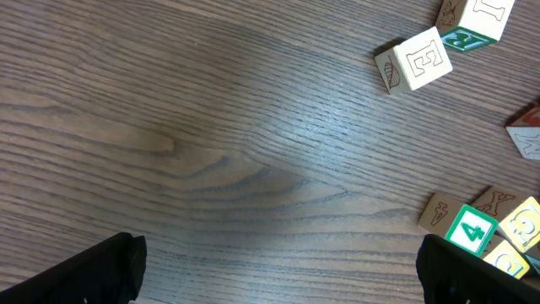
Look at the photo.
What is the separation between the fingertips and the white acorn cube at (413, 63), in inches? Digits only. 5.9
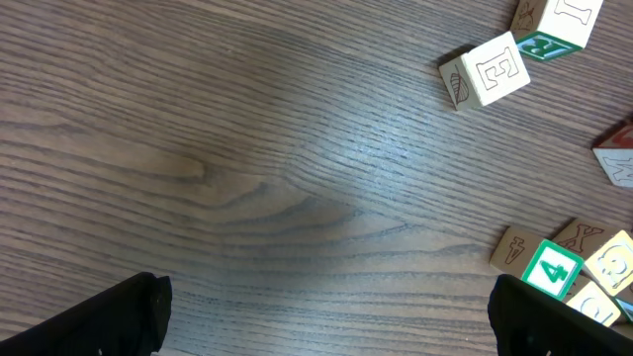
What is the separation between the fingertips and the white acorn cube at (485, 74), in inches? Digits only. 5.9
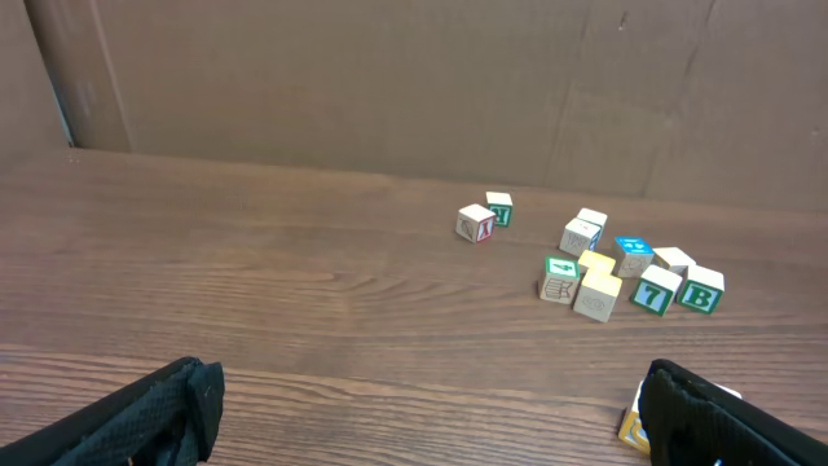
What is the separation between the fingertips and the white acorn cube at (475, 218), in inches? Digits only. 14.7
